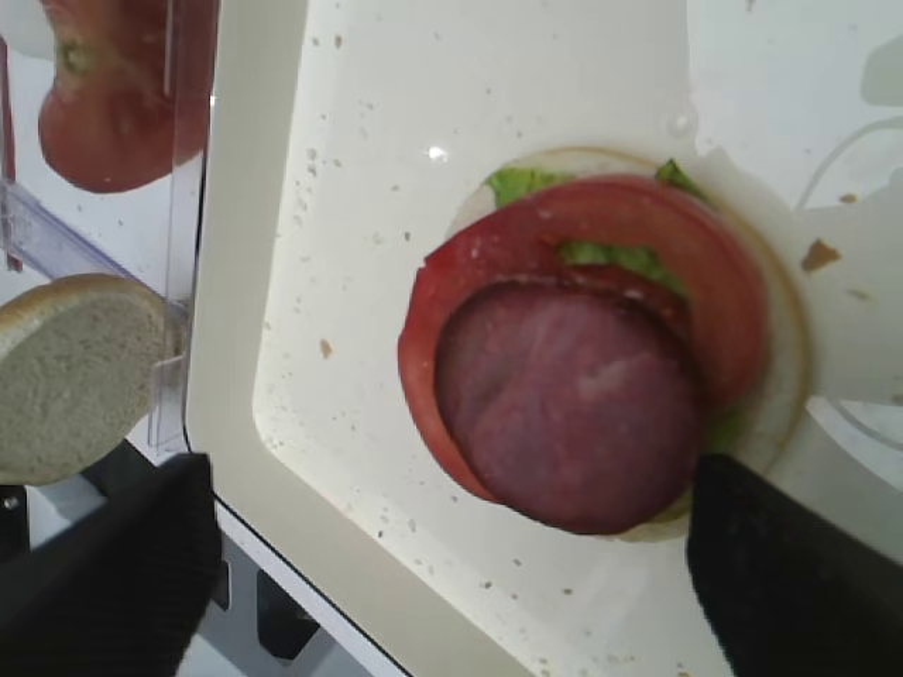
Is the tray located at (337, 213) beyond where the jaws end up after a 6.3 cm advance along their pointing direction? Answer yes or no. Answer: Yes
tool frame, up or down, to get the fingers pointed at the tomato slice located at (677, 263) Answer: Shift up.
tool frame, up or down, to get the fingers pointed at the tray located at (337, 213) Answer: The gripper should go up.
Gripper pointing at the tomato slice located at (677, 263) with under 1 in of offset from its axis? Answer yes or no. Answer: No
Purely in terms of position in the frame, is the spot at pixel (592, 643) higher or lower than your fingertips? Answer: In the frame, the spot at pixel (592, 643) appears lower than the fingertips.
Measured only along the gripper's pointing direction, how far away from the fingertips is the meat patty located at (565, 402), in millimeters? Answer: It's 26 mm.
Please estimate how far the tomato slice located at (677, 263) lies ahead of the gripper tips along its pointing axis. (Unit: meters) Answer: It's 0.027 m.
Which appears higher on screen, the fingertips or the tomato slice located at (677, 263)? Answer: The tomato slice located at (677, 263) is higher in the picture.
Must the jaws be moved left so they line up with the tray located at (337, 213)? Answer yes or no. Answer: Yes
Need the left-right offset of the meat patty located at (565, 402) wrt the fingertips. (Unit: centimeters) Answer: Approximately 2.3 cm right.
